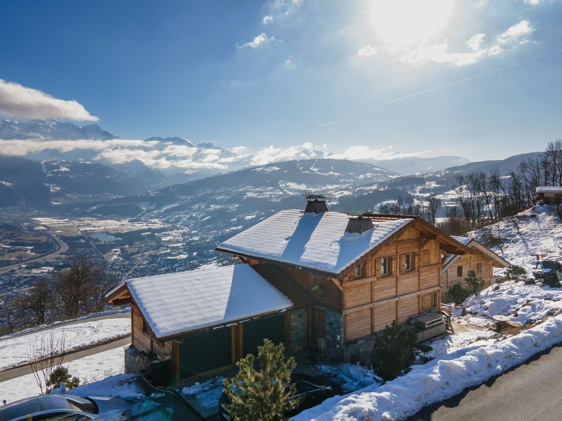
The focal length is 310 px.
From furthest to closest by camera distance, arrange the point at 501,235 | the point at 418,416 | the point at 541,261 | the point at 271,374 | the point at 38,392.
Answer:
1. the point at 501,235
2. the point at 541,261
3. the point at 38,392
4. the point at 418,416
5. the point at 271,374

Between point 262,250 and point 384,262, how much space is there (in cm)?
754

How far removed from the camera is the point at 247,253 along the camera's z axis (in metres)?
20.8

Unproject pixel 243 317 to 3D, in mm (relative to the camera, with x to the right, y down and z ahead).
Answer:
(-1764, 5071, 14867)

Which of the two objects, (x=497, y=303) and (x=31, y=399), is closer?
(x=31, y=399)

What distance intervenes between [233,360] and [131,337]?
274 inches

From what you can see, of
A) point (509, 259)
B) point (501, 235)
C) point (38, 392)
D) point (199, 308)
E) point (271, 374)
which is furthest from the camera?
point (501, 235)

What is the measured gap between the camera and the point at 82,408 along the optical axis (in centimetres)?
995

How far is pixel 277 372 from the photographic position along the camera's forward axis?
291 inches

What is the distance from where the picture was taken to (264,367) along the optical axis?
293 inches

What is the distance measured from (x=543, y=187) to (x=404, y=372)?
61.2 meters

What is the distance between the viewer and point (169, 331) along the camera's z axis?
42.4ft

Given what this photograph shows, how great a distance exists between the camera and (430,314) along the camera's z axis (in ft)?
67.6

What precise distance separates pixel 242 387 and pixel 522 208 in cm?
7850

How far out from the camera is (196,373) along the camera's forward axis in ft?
47.7

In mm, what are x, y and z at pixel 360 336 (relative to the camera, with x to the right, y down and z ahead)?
(4450, 7030, 17547)

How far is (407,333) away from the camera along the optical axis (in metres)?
14.2

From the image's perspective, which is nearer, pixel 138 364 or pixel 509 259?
pixel 138 364

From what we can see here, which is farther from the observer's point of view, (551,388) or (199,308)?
(199,308)

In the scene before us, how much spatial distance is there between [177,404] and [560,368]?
14505 mm

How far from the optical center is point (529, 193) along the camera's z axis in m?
73.3

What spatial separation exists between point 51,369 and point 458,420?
17443 mm

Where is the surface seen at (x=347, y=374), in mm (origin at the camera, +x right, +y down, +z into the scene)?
(3175, 7857, 15062)
